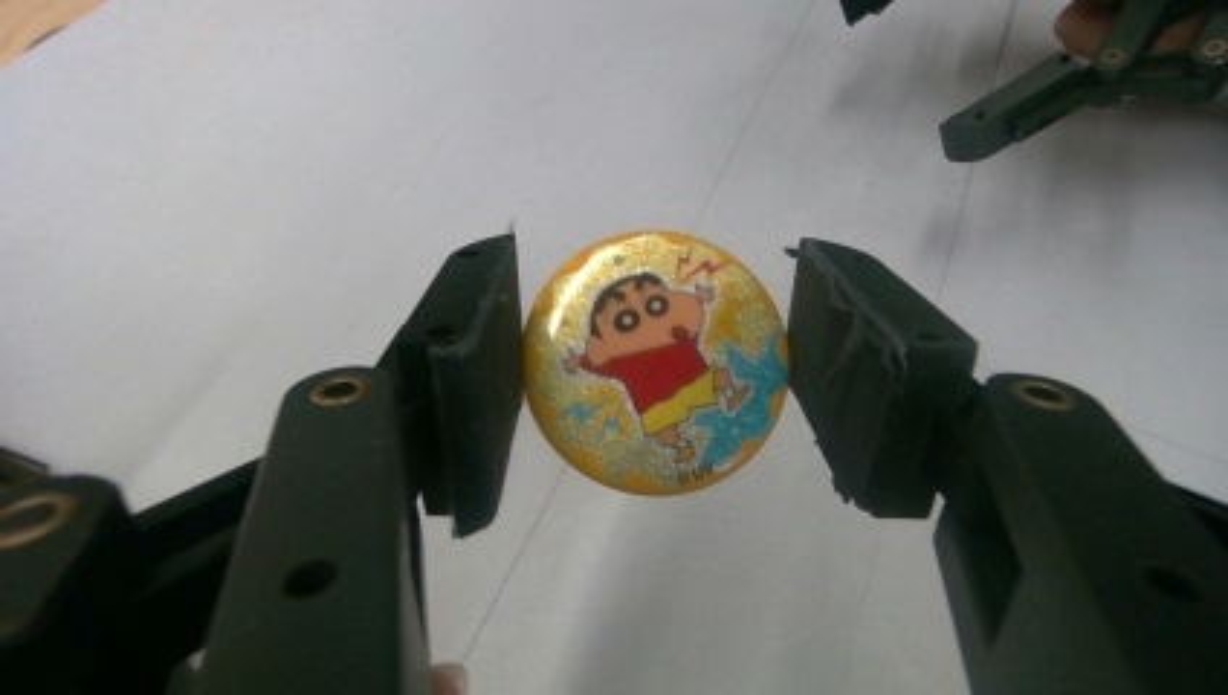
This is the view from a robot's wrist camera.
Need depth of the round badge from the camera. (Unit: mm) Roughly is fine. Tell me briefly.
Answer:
94 mm.
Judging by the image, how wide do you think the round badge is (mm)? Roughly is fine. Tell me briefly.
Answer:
Roughly 39 mm.
